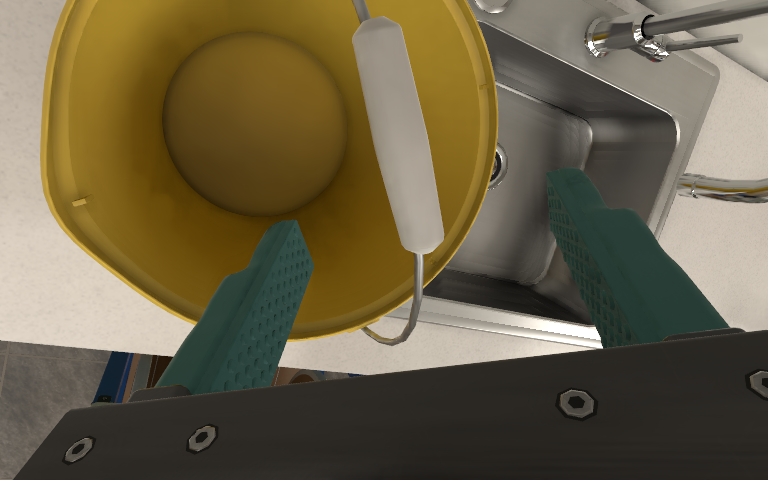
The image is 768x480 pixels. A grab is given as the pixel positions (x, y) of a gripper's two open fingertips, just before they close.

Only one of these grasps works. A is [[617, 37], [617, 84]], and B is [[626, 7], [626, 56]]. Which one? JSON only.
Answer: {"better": "B", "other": "finger_hits_object"}

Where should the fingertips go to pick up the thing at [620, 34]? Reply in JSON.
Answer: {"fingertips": [[621, 57], [624, 6]]}

